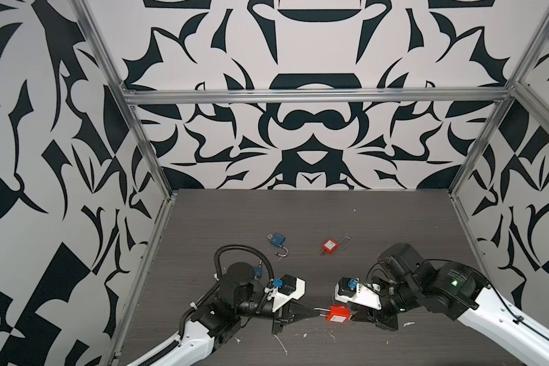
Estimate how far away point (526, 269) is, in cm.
89.3
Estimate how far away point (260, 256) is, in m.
0.570
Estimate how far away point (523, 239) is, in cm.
91.0
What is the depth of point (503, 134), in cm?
101.7
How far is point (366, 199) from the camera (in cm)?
128.7
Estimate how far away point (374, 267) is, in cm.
60.8
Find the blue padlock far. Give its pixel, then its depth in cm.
(277, 239), 107.8 cm
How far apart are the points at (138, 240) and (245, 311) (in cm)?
64.5
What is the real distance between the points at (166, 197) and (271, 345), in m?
0.786
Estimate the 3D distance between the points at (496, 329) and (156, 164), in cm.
116.1
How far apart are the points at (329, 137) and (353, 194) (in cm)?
28.7
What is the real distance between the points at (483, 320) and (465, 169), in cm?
89.2
